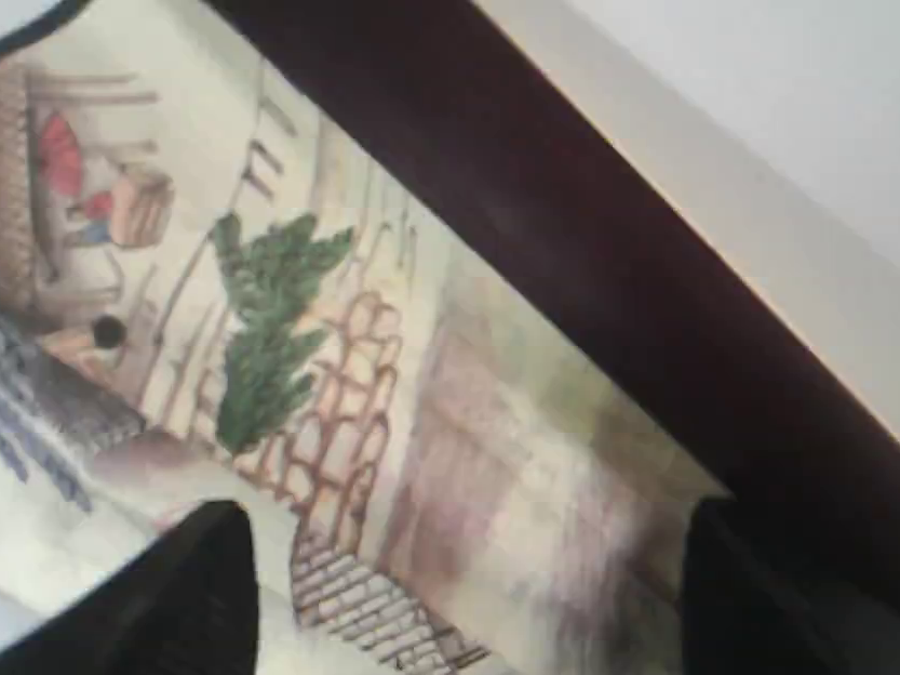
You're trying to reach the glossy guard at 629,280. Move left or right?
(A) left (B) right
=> (B)
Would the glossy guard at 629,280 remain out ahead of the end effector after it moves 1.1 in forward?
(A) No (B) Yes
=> (A)
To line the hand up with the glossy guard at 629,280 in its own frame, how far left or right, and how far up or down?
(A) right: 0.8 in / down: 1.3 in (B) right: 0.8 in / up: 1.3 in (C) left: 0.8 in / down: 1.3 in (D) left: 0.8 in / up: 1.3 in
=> (B)
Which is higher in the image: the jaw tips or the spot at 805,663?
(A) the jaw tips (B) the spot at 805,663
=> (A)
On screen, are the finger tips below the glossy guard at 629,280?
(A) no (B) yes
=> (B)
